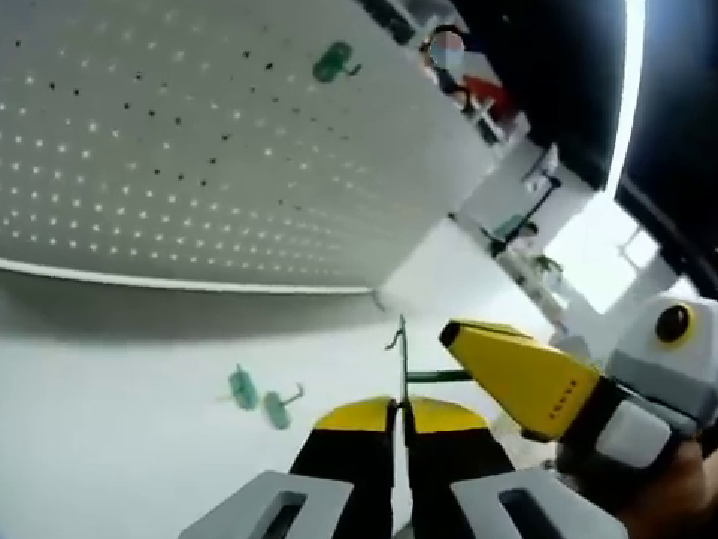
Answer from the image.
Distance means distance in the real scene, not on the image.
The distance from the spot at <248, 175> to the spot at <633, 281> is 5.298 metres.
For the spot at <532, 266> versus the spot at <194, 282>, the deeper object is the spot at <532, 266>.
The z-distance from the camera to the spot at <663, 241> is 3.189 metres.
